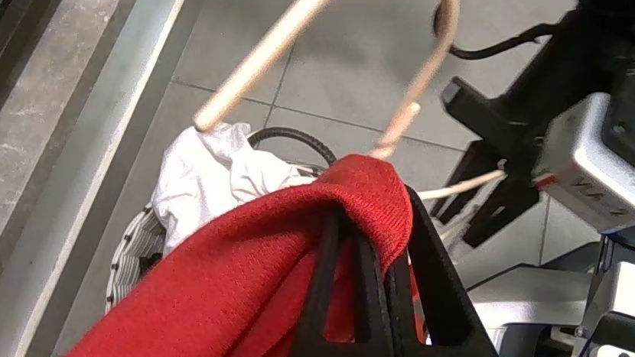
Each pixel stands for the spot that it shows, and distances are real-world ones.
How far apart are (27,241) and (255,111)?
1.676 feet

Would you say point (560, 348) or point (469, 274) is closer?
point (560, 348)

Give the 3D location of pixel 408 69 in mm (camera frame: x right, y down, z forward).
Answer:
(204, -242, 1136)

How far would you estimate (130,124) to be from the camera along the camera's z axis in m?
1.03

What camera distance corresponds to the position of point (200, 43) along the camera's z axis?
3.857ft

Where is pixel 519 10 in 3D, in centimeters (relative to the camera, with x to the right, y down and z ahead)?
(46.9, -39.0, 117.5)

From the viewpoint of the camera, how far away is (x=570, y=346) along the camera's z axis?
0.67 meters

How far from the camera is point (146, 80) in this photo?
105.5 centimetres

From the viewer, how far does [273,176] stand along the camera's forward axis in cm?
62.3

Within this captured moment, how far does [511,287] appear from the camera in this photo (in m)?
0.71

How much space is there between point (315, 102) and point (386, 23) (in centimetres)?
26.4

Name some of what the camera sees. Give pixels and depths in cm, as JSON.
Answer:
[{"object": "white cloth", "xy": [207, 176], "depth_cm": 64.4}]

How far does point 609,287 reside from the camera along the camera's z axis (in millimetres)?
478

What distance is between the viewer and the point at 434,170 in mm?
1037

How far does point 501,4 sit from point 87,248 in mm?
1051

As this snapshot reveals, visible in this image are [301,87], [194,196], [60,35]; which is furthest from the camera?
[301,87]

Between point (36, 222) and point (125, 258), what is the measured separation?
28.2 centimetres

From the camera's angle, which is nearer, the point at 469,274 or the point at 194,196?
the point at 194,196
